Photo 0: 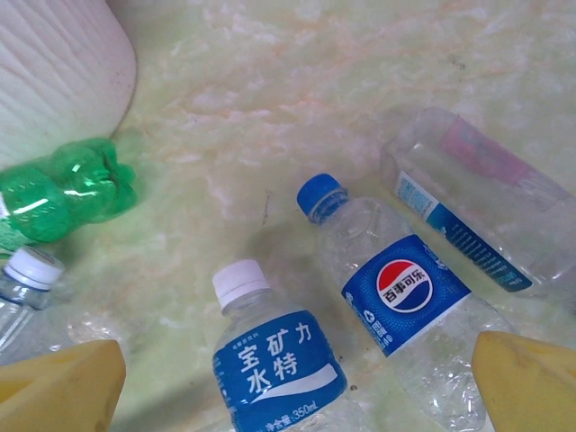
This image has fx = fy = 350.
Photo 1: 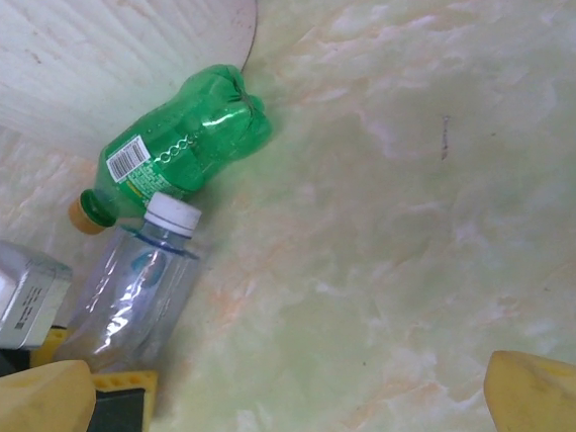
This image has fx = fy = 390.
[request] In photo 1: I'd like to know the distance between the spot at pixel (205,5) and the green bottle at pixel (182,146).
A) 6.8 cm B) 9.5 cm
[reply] B)
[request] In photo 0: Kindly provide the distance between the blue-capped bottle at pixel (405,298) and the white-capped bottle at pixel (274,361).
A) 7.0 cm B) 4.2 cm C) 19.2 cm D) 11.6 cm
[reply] A)
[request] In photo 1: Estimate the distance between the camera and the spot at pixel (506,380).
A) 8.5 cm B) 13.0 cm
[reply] A)
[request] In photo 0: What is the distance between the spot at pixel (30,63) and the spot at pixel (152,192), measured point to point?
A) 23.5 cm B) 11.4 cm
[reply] B)
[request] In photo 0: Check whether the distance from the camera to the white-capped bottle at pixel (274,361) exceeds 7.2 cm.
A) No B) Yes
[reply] B)
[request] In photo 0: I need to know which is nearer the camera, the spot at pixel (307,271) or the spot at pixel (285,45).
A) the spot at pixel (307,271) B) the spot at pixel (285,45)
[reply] A)
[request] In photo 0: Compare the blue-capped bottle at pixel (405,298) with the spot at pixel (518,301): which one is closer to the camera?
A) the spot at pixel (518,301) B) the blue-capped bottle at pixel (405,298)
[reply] B)
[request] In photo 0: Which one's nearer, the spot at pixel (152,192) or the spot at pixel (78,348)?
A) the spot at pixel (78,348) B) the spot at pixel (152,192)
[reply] A)
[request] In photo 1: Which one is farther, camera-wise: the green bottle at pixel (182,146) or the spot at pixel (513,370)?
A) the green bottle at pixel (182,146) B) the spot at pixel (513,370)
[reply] A)
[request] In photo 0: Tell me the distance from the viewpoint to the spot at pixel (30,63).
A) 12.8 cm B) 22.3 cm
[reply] B)
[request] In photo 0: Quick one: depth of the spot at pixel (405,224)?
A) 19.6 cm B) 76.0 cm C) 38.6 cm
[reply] A)
